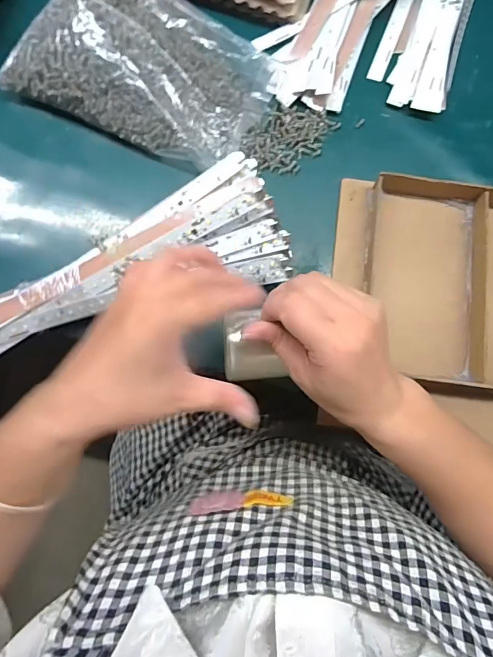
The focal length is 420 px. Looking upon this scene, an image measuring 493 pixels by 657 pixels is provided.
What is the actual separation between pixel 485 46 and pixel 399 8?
11.2cm

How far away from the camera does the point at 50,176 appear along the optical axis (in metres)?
0.449

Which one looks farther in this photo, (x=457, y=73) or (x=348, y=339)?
(x=457, y=73)

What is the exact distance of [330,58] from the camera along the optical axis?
42.3cm

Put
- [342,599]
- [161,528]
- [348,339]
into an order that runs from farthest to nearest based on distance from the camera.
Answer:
[161,528] > [348,339] > [342,599]

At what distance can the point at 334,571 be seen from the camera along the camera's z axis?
23.5 centimetres

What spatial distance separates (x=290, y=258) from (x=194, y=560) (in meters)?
0.275

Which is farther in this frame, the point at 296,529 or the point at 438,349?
the point at 438,349

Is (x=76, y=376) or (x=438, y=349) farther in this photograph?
(x=438, y=349)

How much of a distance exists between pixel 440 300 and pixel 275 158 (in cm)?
23.2

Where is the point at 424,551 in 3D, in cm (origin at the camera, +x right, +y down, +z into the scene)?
(11.2, 13.3, 26.4)

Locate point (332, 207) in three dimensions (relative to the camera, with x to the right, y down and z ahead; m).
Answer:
(0.095, -0.134, 0.433)

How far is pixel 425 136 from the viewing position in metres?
0.430

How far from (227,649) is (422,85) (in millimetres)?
511

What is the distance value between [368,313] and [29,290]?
0.985 ft

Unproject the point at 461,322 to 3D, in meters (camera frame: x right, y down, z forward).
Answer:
(0.221, -0.009, 0.406)

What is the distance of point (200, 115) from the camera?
16.92 inches

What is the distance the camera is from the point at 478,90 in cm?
43.3

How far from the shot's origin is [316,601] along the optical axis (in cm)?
22.2

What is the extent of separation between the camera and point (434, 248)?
16.27 inches

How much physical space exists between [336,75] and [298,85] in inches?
1.77

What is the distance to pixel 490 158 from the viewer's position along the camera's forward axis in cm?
42.8

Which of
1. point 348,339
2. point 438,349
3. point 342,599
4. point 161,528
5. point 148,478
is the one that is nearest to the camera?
point 342,599
